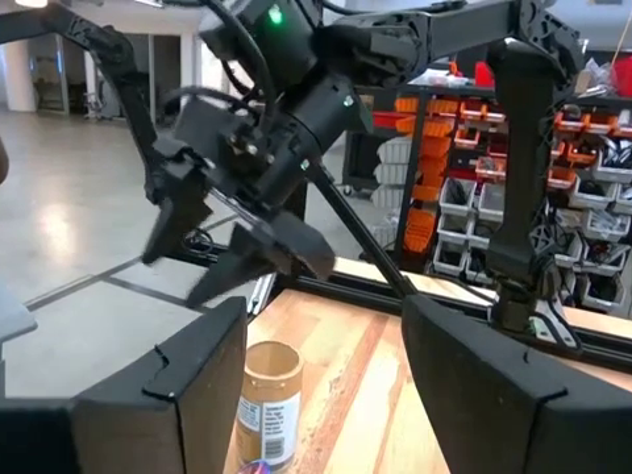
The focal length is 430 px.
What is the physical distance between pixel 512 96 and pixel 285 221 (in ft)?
1.210

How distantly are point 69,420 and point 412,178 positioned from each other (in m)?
2.691

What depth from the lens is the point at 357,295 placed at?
729 mm

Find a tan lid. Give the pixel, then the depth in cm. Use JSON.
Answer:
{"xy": [266, 395], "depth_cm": 35.7}

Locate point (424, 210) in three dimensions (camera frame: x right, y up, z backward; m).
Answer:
(0.658, 0.165, -2.643)

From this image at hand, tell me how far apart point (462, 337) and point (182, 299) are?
247.3 centimetres

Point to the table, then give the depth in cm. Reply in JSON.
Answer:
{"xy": [323, 316], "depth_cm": 68.4}

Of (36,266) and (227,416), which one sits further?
(36,266)

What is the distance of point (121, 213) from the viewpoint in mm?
3624

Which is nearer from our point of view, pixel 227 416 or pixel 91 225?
pixel 227 416

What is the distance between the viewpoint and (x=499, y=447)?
68 mm

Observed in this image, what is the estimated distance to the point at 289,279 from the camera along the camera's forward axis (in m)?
0.758

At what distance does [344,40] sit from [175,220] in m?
0.187

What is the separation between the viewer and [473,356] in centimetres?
7.5

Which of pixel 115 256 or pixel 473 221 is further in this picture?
pixel 115 256

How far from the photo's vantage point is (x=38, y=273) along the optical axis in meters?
2.481

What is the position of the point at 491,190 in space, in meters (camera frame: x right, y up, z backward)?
(0.892, 0.239, -2.228)

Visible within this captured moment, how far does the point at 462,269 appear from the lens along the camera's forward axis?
91.41 inches

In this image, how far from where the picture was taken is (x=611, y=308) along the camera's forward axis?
7.312 feet
